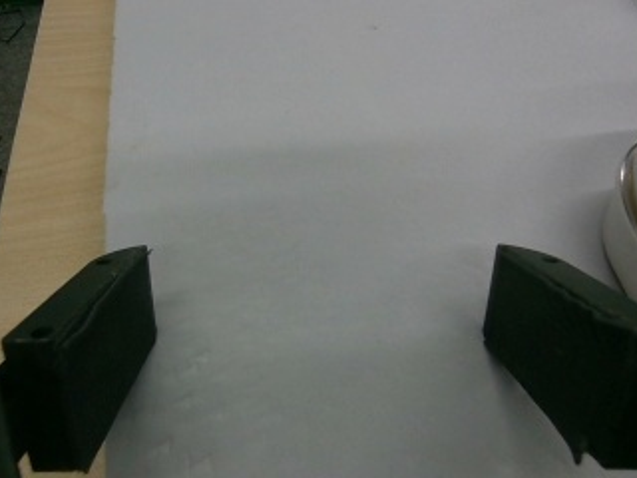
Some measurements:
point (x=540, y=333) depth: 8 cm
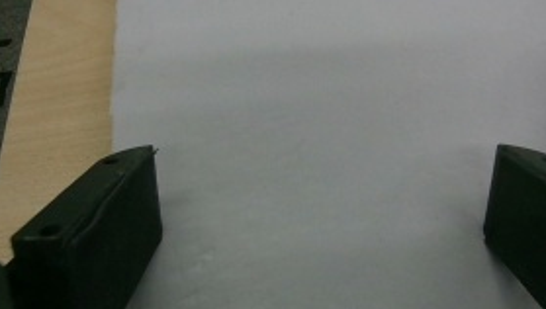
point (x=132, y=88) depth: 11 cm
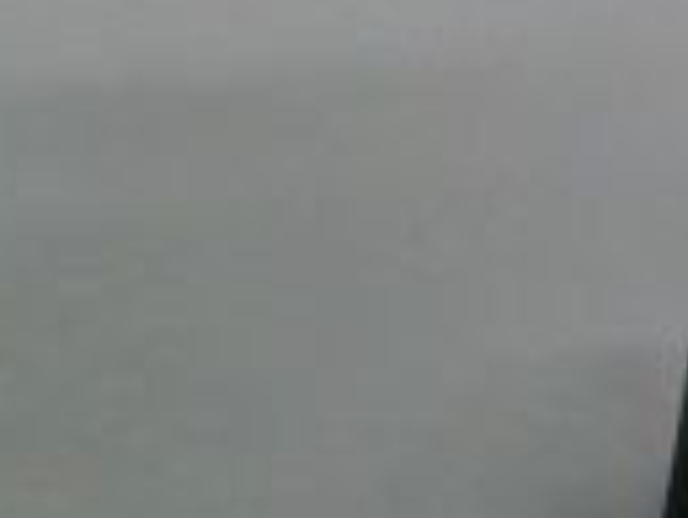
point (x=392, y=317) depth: 10 cm
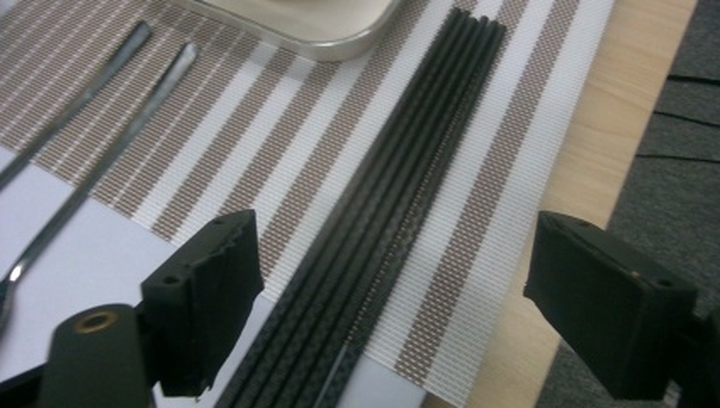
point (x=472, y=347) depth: 13 cm
